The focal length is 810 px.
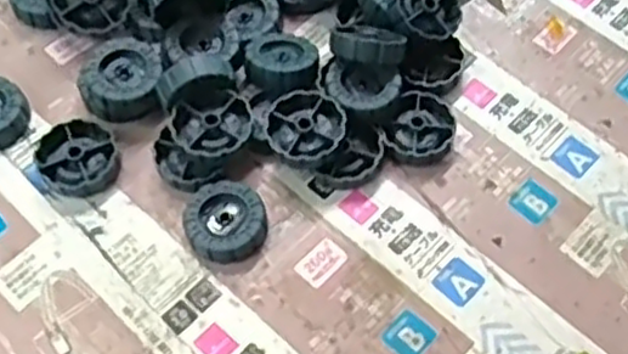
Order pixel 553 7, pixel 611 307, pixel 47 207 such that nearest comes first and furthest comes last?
pixel 611 307
pixel 47 207
pixel 553 7

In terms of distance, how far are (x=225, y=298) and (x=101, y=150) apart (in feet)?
0.33

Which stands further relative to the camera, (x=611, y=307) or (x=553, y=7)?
(x=553, y=7)

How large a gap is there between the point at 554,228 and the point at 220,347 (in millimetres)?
172

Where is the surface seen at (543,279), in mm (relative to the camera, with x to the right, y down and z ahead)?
(111, 49, 380)

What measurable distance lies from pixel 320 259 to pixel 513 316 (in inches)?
3.79

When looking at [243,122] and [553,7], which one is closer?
[243,122]

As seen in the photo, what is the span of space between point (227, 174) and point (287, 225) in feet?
0.13

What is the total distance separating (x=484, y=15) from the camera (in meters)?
0.46

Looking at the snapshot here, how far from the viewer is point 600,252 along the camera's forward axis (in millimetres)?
385

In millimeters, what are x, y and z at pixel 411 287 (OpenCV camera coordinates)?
(46, 53, 382)

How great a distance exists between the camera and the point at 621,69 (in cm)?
43.5

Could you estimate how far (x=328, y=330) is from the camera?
374 millimetres

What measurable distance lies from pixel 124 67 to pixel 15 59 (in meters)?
0.07

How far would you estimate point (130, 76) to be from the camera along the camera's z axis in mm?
425

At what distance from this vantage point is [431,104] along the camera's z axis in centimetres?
42.2

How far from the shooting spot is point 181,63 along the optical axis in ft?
1.34

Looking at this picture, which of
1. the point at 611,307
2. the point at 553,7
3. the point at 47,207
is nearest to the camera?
the point at 611,307

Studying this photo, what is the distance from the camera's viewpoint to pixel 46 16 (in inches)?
18.13

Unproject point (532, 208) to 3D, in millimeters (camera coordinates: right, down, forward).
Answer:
(111, 16, 400)

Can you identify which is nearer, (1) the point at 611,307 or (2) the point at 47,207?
(1) the point at 611,307

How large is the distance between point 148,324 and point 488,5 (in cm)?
25.9

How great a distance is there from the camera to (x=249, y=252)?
0.39m
